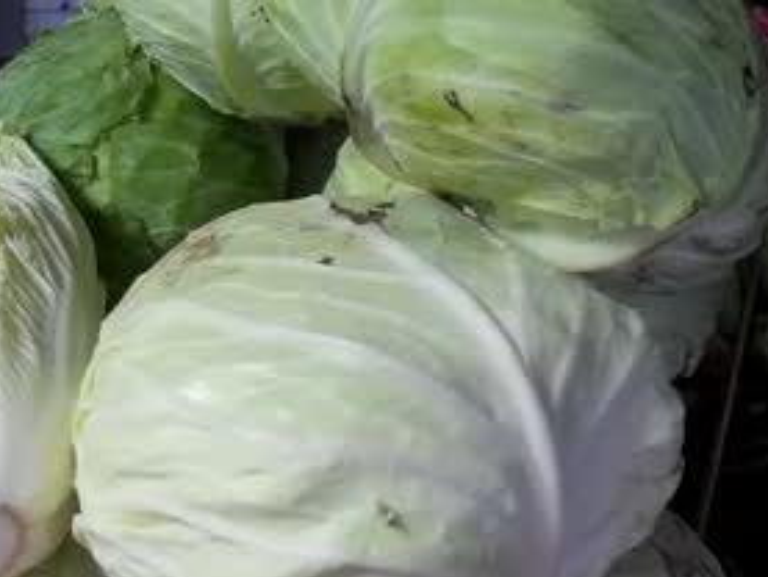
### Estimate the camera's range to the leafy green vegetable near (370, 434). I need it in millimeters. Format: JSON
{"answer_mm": 802}

